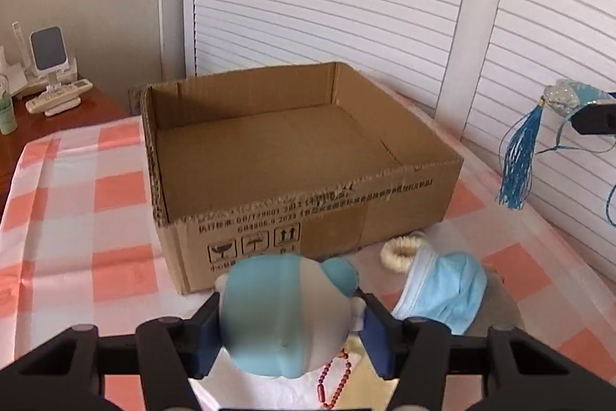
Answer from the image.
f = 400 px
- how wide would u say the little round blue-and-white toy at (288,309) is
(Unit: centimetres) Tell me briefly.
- The width across the little round blue-and-white toy at (288,309) works out to 4.4 cm.
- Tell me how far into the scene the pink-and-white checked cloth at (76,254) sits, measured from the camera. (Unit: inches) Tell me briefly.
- The pink-and-white checked cloth at (76,254) lies at roughly 11.8 in from the camera.
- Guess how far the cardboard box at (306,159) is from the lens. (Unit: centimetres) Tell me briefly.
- The camera is separated from the cardboard box at (306,159) by 40.5 cm.
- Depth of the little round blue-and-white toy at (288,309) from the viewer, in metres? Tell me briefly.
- Along the camera's viewing axis, the little round blue-and-white toy at (288,309) is 0.108 m out.
